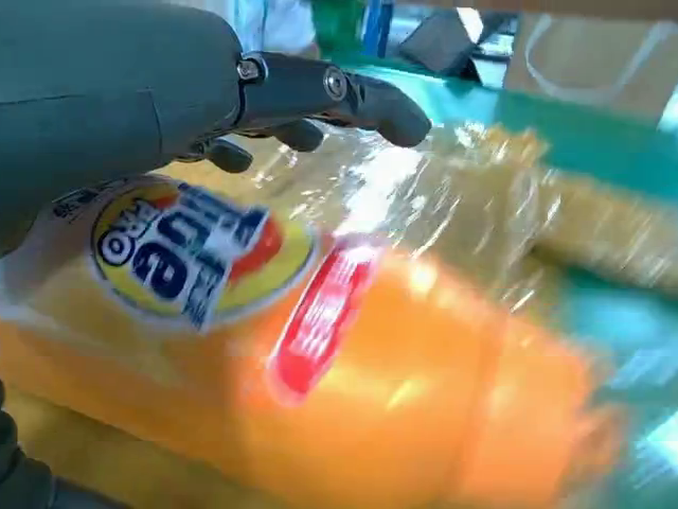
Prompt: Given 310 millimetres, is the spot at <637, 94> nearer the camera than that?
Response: no

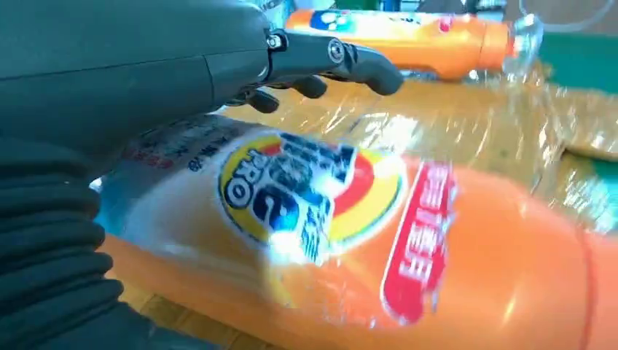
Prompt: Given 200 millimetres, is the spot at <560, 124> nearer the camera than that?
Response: no

